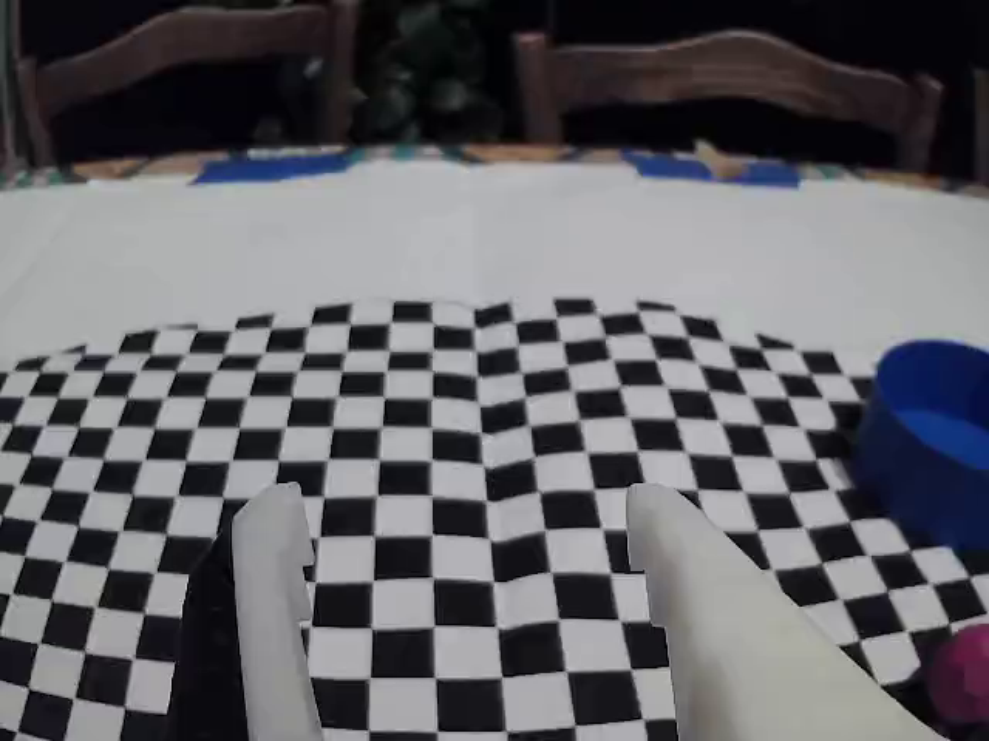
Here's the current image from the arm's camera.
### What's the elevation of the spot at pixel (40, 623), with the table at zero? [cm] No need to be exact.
0

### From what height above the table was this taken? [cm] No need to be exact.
22

